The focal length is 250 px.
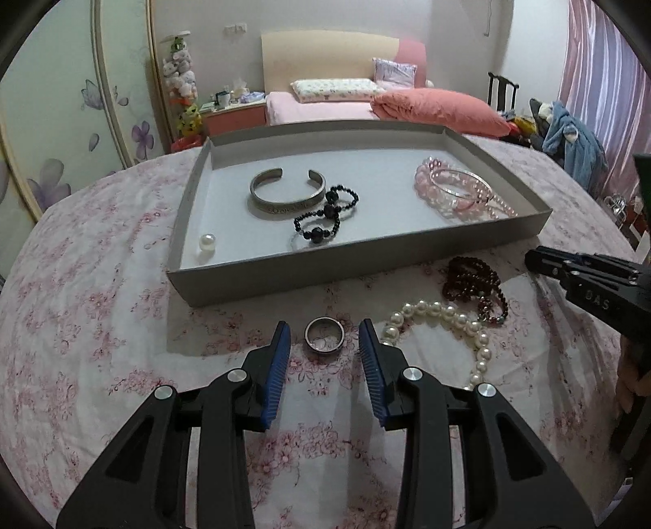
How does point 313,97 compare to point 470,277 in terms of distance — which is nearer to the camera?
point 470,277

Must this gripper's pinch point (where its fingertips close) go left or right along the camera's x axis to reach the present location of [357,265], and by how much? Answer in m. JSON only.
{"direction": "right", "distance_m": 0.019}

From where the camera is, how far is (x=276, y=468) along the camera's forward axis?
8.4 cm

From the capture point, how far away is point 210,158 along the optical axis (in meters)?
0.242

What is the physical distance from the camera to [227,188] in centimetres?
22.2

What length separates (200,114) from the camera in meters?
1.470

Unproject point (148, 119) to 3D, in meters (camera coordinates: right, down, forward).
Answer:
(-1.269, -1.041, 1.243)

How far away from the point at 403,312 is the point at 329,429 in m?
0.075

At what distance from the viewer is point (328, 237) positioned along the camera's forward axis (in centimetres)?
17.8

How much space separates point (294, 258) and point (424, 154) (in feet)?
0.842

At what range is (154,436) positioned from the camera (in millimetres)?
40

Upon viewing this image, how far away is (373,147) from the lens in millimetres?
284

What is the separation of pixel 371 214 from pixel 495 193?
173 mm

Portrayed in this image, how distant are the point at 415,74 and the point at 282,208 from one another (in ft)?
7.971

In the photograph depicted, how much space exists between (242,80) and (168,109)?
25.60 inches

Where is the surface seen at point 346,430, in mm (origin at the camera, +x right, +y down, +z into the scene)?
(10, 77, 98)

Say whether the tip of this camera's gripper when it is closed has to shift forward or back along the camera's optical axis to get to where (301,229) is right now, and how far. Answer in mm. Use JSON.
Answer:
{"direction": "forward", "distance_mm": 37}

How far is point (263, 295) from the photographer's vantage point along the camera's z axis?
0.145 metres

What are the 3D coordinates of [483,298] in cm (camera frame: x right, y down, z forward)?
(10.3, 2.2, 13.9)

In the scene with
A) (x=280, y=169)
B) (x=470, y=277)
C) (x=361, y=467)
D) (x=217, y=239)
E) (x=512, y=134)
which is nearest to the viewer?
(x=361, y=467)

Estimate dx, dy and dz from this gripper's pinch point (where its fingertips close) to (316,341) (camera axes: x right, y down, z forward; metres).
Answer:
(-0.004, 0.006, -0.002)

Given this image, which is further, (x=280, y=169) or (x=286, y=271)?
(x=280, y=169)

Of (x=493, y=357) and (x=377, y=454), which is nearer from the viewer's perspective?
(x=377, y=454)

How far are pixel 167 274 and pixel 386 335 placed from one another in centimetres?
12.0

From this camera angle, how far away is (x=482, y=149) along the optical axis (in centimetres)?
24.6

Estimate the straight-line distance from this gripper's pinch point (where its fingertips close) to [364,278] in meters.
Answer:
0.044

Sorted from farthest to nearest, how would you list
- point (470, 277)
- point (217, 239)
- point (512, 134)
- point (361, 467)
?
point (512, 134)
point (217, 239)
point (470, 277)
point (361, 467)
